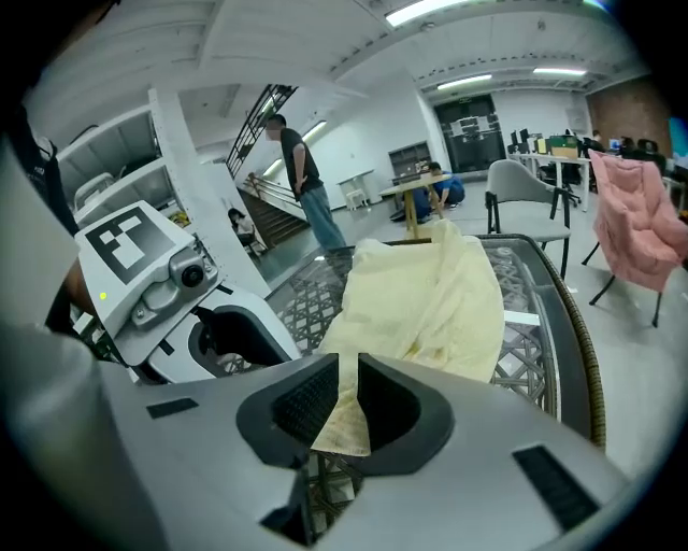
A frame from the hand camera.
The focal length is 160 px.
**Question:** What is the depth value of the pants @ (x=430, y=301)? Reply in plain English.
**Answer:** Depth: 19.1 centimeters.

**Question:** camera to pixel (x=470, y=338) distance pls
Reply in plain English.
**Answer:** It's 12.7 centimeters away.

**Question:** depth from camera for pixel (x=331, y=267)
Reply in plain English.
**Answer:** About 48.3 centimeters from the camera.

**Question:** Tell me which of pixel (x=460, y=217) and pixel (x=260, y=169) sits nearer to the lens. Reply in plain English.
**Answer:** Looks like pixel (x=460, y=217).

